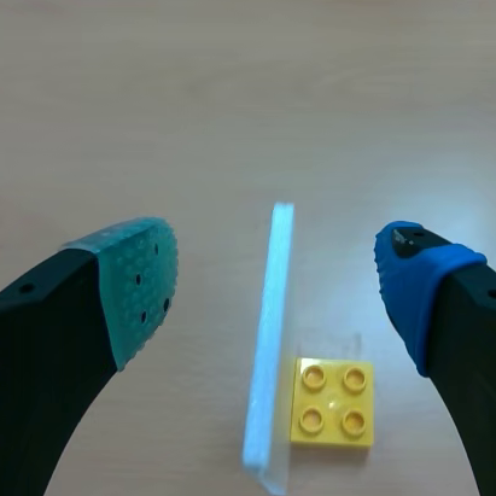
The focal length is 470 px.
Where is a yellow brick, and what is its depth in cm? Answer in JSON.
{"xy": [334, 402], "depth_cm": 18.0}
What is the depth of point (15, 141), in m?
0.289
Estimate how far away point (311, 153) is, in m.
0.279
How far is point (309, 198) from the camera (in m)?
0.264
